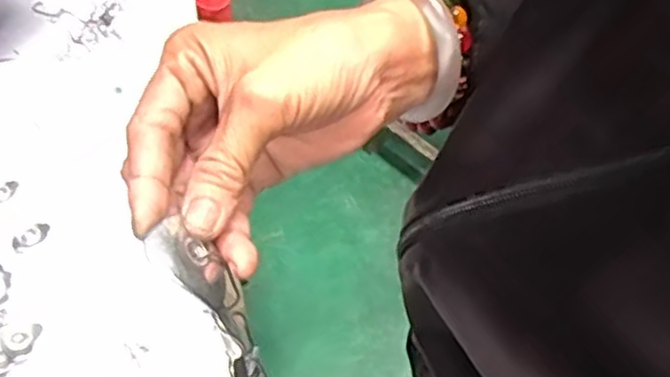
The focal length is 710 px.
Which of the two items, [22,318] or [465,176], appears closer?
[465,176]

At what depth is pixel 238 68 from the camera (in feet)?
0.847

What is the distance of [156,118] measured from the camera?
250 millimetres

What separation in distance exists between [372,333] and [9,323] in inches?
35.45

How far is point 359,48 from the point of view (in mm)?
268

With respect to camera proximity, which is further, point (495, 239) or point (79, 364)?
point (79, 364)

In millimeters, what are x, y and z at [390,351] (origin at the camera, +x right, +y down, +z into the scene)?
(107, 314, 1366)

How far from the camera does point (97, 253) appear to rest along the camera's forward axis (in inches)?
23.65

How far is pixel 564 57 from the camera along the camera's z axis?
267mm

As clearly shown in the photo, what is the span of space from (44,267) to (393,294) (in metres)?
0.920

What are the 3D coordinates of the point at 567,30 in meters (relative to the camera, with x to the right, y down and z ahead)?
(0.087, -0.059, 0.270)

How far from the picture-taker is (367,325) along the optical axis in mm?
1378

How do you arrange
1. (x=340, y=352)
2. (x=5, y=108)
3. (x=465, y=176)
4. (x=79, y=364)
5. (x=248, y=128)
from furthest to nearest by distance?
(x=340, y=352)
(x=5, y=108)
(x=79, y=364)
(x=465, y=176)
(x=248, y=128)

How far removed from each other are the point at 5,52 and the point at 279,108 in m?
0.608

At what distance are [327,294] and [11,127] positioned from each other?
2.588 ft

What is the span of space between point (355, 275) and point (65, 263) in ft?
2.843

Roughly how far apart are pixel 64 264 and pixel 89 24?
30.9 centimetres

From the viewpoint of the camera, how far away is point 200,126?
10.88 inches

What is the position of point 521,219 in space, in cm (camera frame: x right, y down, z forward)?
(6.5, 1.1, 25.0)

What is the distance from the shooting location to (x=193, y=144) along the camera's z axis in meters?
0.280

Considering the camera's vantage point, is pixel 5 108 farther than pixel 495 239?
Yes

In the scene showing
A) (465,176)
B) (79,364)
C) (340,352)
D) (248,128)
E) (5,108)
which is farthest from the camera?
(340,352)

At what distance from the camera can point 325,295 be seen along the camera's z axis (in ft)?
4.453
